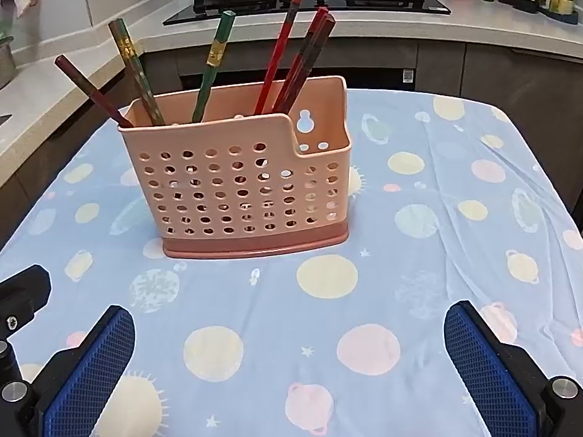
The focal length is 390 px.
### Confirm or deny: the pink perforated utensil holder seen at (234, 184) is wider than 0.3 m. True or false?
false

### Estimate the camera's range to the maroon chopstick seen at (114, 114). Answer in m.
Roughly 0.275 m from the viewpoint.

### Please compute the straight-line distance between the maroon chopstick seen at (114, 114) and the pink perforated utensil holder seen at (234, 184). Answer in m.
Roughly 0.114 m in a straight line.

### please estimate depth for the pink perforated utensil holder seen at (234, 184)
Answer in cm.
Close to 31.3 cm.

